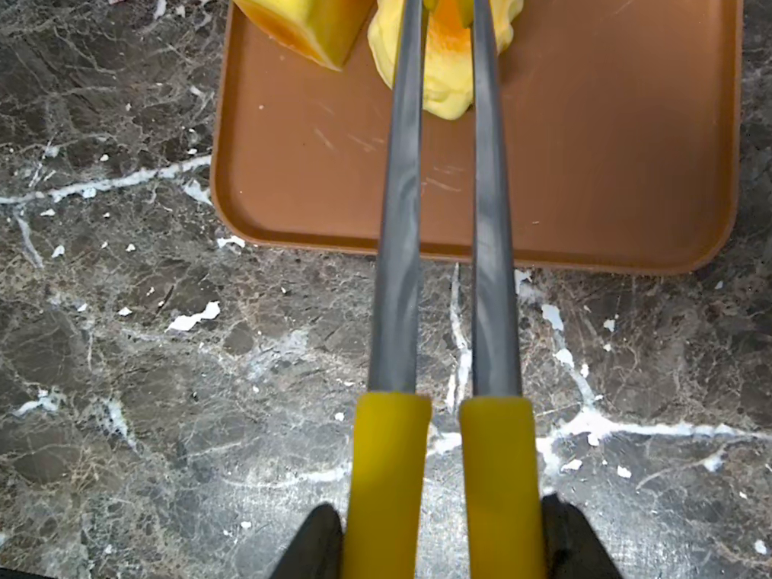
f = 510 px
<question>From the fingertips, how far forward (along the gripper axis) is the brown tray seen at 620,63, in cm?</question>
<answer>Estimated 21.5 cm.</answer>
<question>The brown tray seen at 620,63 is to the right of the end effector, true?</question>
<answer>Yes.</answer>
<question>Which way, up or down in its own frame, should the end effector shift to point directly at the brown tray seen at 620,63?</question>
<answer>It's up.</answer>
